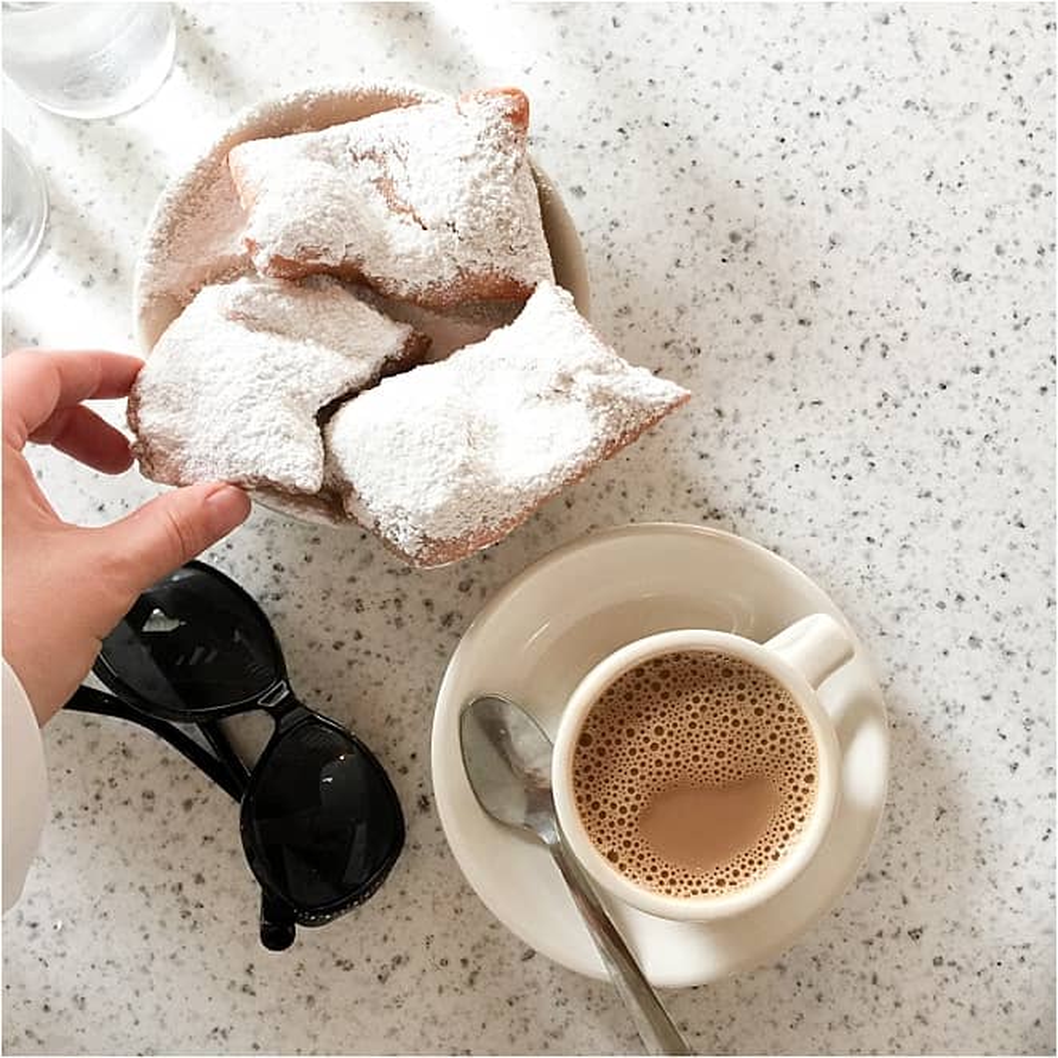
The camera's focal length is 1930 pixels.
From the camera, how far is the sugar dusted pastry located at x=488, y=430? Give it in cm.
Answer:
60.0
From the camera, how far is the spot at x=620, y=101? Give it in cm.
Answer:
67.0
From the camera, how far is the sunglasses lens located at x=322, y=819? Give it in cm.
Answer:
65.2
